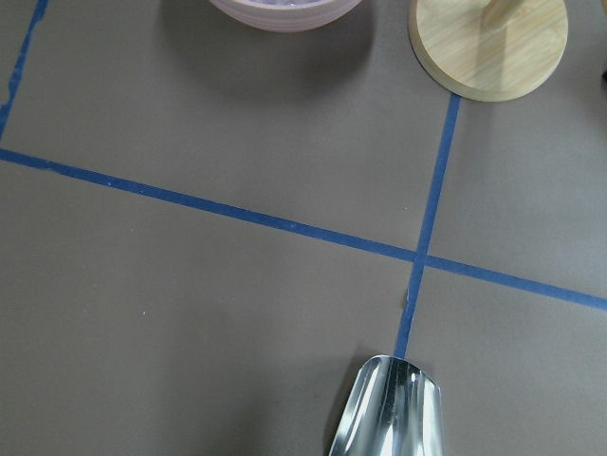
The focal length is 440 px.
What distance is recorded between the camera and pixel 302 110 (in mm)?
410

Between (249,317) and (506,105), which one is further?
(506,105)

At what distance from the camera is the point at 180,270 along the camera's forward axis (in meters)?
0.39

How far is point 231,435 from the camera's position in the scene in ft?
1.23

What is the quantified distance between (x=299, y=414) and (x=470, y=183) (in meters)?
0.26

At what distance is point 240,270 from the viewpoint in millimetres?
392

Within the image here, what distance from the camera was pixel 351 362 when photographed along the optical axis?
0.39 metres

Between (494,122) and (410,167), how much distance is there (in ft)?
0.30

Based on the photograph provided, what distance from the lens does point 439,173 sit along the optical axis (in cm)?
40.7

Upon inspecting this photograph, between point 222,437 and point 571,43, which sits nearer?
point 222,437

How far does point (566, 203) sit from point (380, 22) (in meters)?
0.24

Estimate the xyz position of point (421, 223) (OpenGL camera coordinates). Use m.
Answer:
(0.107, 0.003, -0.401)

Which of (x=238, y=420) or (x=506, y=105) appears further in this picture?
(x=506, y=105)

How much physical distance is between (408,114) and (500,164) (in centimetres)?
9.8

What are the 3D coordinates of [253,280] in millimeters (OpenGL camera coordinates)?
(-45, -48, -391)

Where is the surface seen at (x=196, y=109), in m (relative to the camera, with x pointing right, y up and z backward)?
(-0.100, 0.108, -0.408)

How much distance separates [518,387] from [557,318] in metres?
0.07

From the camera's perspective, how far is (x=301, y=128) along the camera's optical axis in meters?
0.41

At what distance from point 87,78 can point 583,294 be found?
49.7cm

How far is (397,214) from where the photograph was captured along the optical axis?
0.40 m

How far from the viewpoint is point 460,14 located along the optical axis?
0.41 metres
